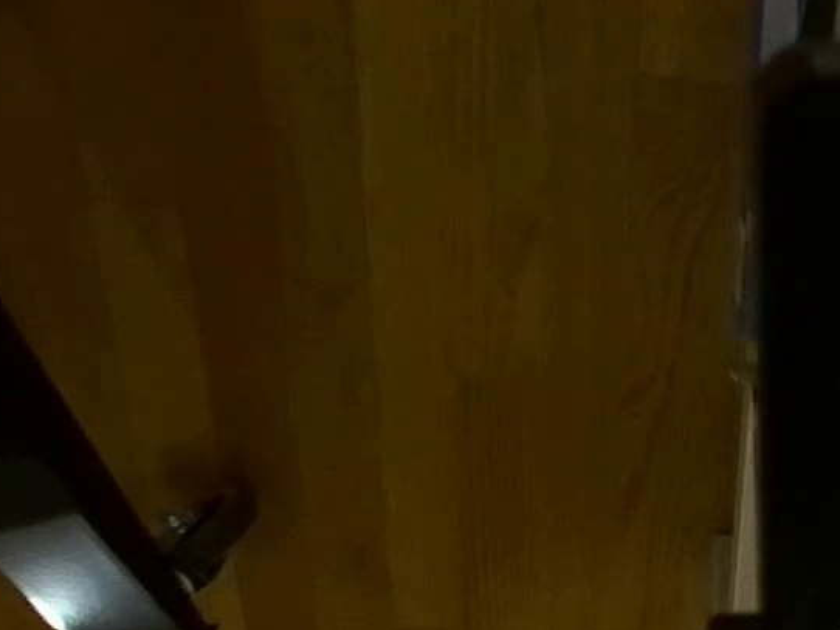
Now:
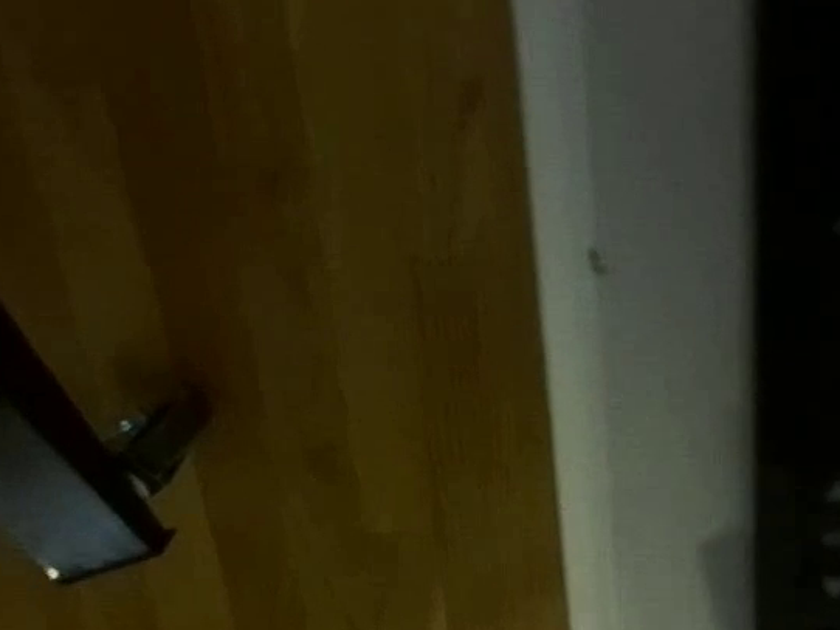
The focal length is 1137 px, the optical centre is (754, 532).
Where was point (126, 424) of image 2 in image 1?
[174, 521]
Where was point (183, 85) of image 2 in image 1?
[258, 211]
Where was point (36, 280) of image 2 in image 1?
[97, 381]
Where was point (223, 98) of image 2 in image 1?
[295, 224]
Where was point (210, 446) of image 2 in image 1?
[250, 541]
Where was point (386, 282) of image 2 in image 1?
[436, 397]
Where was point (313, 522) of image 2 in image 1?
[345, 616]
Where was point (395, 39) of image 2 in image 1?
[464, 179]
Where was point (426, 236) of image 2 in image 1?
[478, 357]
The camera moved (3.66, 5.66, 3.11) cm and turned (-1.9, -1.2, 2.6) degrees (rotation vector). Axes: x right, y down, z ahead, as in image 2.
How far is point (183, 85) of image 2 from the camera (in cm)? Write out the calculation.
In image 1: (258, 211)
Lens distortion: small
Corrected for the turn = (258, 211) rotated by (1.9, 1.2, -2.6) degrees = (267, 195)
Shift in y = 195 − 85 = 110 px
Pixels from centre = 195 − 532 = -337 px
Depth = (focal length × move down − pixels from centre × move ahead) / shift = (1137 × 5.66 − (-337) × 3.11) / 110 = (6435.42 − (-1048.07)) / 110 = 7483.49 / 110 = 68.0 cm
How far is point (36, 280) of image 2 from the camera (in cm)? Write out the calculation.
In image 1: (97, 381)
Lens distortion: small
Corrected for the turn = (97, 381) rotated by (1.9, 1.2, -2.6) degrees = (119, 374)
Shift in y = 374 − 280 = 94 px
Pixels from centre = 374 − 532 = -158 px
Depth = (focal length × move down − pixels from centre × move ahead) / shift = (1137 × 5.66 − (-158) × 3.11) / 94 = (6435.42 − (-491.38)) / 94 = 6926.8 / 94 = 73.7 cm
